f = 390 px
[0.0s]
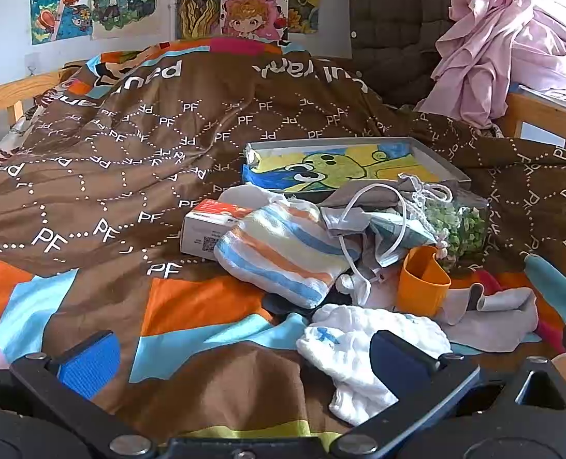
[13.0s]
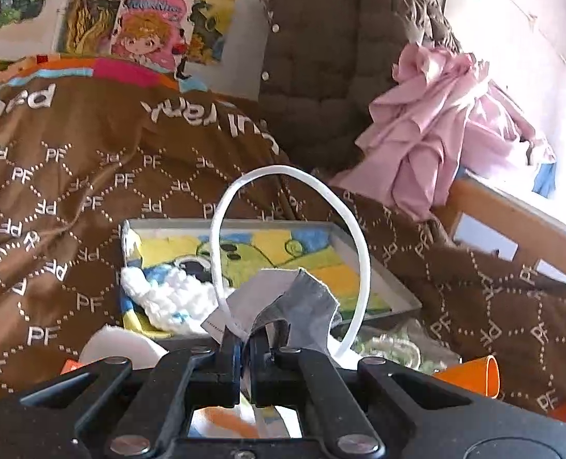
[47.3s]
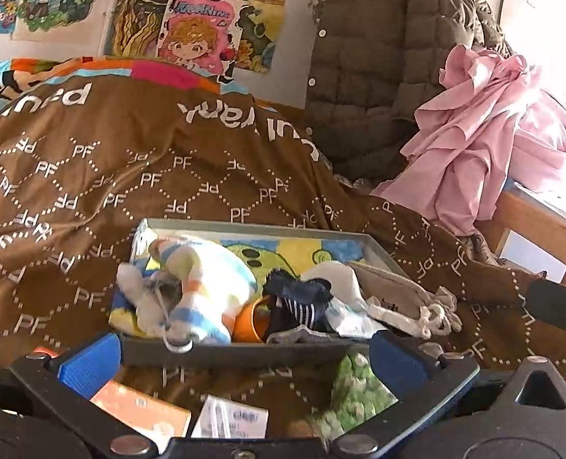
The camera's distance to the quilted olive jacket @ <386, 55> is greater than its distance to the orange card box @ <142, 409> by 60 cm.
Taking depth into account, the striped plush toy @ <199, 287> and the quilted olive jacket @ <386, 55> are 77 cm apart.
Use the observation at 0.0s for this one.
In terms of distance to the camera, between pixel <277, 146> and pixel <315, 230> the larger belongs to pixel <277, 146>.
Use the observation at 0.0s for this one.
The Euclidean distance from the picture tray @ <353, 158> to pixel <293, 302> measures 47 cm.
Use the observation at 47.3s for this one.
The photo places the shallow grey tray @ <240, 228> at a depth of 57 cm.
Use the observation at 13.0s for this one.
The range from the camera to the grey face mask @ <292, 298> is 13 cm.
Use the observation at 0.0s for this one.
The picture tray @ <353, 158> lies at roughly 75 cm from the camera.
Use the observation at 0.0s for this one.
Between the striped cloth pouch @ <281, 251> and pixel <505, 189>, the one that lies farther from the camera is pixel <505, 189>.
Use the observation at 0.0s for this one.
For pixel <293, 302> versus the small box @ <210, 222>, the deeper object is the small box @ <210, 222>.
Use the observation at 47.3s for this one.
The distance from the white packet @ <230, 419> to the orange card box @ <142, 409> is 7 cm.
